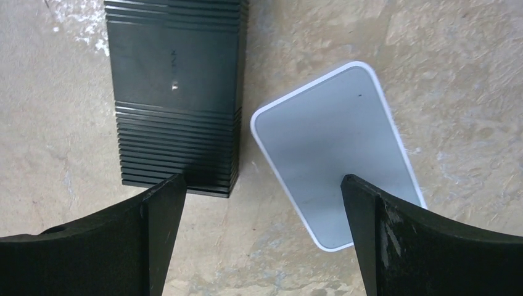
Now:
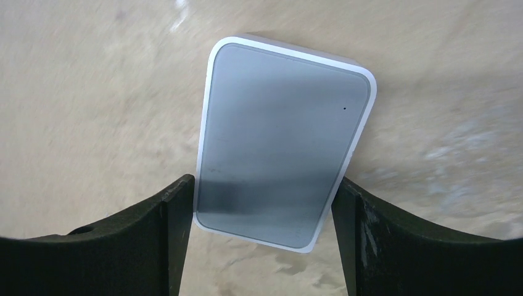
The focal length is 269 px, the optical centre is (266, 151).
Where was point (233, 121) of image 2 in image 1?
hidden
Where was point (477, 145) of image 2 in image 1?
[277, 246]
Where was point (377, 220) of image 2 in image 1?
on the gripper
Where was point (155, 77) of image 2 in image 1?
hidden
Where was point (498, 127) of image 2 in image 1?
[283, 236]
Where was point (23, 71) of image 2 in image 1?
out of view
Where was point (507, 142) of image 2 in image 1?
[293, 242]
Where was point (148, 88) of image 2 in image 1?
hidden
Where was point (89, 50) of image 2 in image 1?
[19, 223]
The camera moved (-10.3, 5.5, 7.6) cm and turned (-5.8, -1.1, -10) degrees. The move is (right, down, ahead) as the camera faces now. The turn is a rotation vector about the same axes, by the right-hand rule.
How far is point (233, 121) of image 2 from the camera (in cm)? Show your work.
Same point in image 1: hidden, so can't triangulate
Depth by eye ~ 12.4 cm
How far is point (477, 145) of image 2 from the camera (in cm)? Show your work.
Same point in image 1: (277, 246)
Lens distortion: small
Corrected for the turn = (277, 246) rotated by (5.8, 1.1, 10) degrees = (268, 217)
Parallax in x = 268 - 477 = -209 px
Pixels from centre = 268 - 266 = 2 px
Depth = (focal length * move right - pixels from centre * move ahead) / parallax = (269 * (-10.3) - 2 * 7.6) / (-209) = (-2770.7 - 15.2) / (-209) = -2785.9 / (-209) = 13.3 cm
